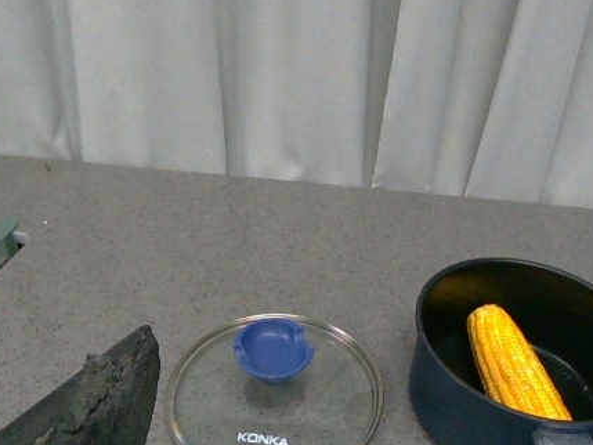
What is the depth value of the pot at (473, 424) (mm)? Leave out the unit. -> 347
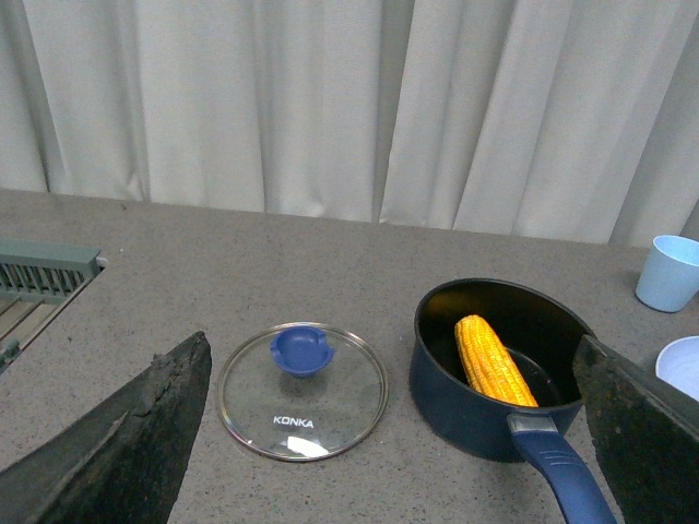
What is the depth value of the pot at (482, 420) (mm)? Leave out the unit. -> 351
